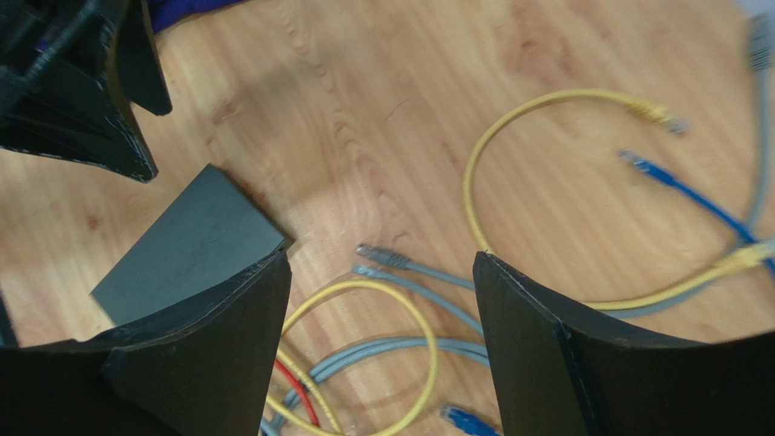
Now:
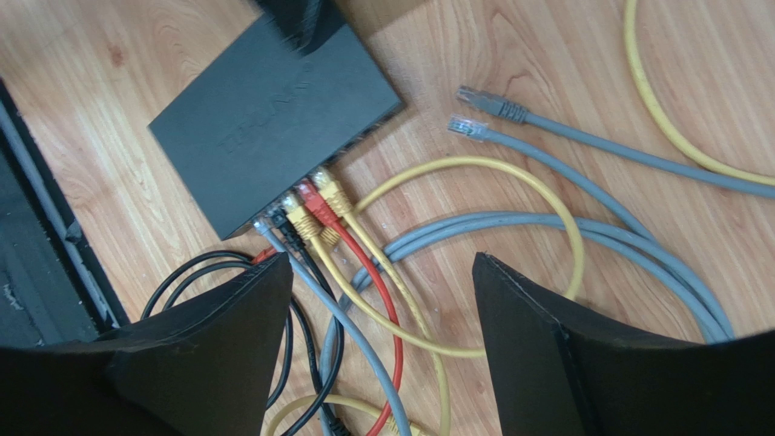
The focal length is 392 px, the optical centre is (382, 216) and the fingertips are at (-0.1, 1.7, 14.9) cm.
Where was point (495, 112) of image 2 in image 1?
[384, 262]
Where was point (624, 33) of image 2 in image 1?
[465, 207]
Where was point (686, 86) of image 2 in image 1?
[511, 240]
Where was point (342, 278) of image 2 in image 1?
[274, 399]
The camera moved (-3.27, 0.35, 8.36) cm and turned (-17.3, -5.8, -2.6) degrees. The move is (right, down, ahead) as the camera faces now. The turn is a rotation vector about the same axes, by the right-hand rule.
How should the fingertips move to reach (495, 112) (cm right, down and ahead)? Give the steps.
Match in image 1: (384, 262)
Lens distortion: small
Corrected for the turn = (384, 262) rotated by (17.3, 5.8, 2.6) degrees = (425, 143)
Shift in x = 425 - 495 = -70 px
Pixels from centre = 425 - 382 = 43 px
Depth = (focal length * move right - pixels from centre * move ahead) / shift = (392 * (-3.27) - 43 * 8.36) / (-70) = (-1281.84 - 359.48) / (-70) = -1641.32 / (-70) = 23.4 cm
Right of the camera = (x - centre x) * depth / focal length = (495 - 382) * 23.4 / 392 = 6.7 cm
Down from the camera = (y - centre y) * depth / focal length = (112 - 216) * 23.4 / 392 = -6.2 cm
From the fingertips = (right, down, depth) - fingertips = (6.7, -6.2, 23.4) - (-0.1, 1.7, 14.9) = (6.8, -7.9, 8.5) cm
Would closing now pinch that exact spot? no
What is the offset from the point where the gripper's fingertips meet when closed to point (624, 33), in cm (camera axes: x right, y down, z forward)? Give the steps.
Match in image 1: (465, 207)
Lens distortion: small
Corrected for the turn = (465, 207) rotated by (17.3, 5.8, 2.6) degrees = (517, 87)
Shift in x = 517 - 624 = -107 px
Pixels from centre = 517 - 382 = 135 px
Depth = (focal length * move right - pixels from centre * move ahead) / shift = (392 * (-3.27) - 135 * 8.36) / (-107) = (-1281.84 - 1128.6) / (-107) = -2410.44 / (-107) = 22.5 cm
Right of the camera ≈ 14.1 cm
Down from the camera ≈ -10.7 cm
From the fingertips = (right, down, depth) - fingertips = (14.1, -10.7, 22.5) - (-0.1, 1.7, 14.9) = (14.2, -12.4, 7.6) cm
Would closing now pinch that exact spot? no
